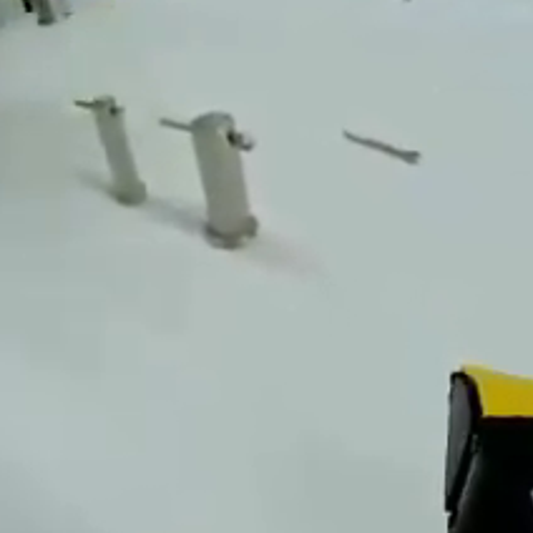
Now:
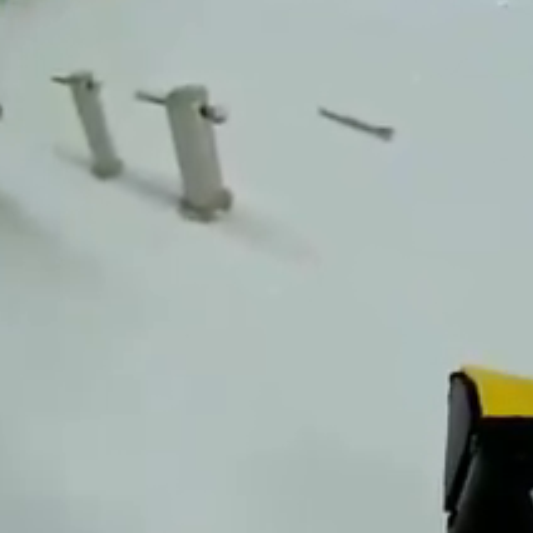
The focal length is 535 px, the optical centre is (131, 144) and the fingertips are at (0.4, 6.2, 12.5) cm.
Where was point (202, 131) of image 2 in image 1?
[229, 158]
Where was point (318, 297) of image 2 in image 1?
[343, 325]
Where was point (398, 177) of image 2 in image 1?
[419, 199]
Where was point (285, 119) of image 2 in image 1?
[310, 142]
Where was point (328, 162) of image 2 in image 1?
[353, 186]
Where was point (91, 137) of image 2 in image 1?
[114, 162]
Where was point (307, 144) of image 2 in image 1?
[332, 168]
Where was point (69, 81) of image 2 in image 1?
[91, 106]
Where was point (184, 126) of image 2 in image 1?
[210, 153]
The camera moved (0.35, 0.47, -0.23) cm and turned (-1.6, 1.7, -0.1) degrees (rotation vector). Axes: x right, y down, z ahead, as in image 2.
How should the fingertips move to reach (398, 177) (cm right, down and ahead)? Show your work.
Match in image 1: (419, 199)
Lens distortion: too large to triangulate
Depth ≈ 24.8 cm
Right of the camera ≈ 13.6 cm
Down from the camera ≈ 1.7 cm
From the fingertips = (right, down, depth) − fingertips = (13.6, 1.7, 24.8) − (0.4, 6.2, 12.5) = (13.2, -4.5, 12.3) cm
Between the fingers? no
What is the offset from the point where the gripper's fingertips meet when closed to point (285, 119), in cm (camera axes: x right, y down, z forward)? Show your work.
Match in image 1: (310, 142)
Lens distortion: small
Without the rotation = (310, 142) rotated by (1.6, -1.7, 0.1) degrees = (293, 127)
Shift in x = 293 − 285 = 8 px, too small to triangulate
Depth ≈ 31.6 cm
Right of the camera ≈ 9.3 cm
Down from the camera ≈ -1.5 cm
From the fingertips = (right, down, depth) − fingertips = (9.3, -1.5, 31.6) − (0.4, 6.2, 12.5) = (8.9, -7.7, 19.1) cm
Between the fingers? no
